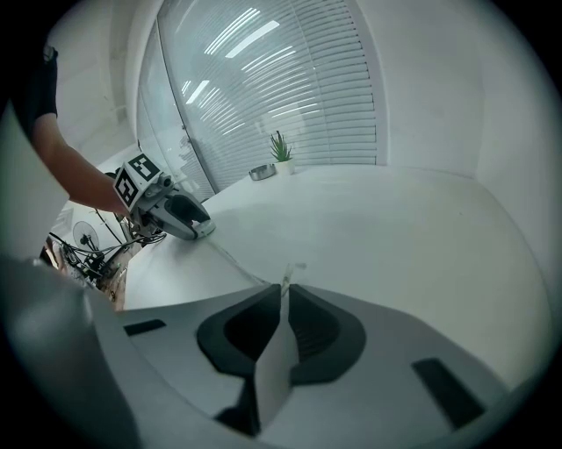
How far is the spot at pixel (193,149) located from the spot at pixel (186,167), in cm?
28.7 cm
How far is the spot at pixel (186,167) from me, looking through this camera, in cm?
95.5 cm
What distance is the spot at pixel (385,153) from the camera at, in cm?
29.5 cm
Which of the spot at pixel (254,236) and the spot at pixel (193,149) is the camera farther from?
The spot at pixel (193,149)
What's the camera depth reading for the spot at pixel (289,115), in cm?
39.1 cm
